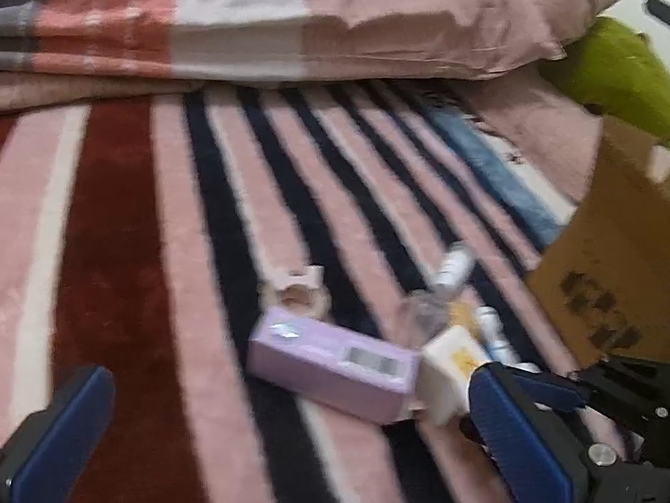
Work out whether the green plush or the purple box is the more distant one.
The green plush.

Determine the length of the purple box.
About 3.5 inches.

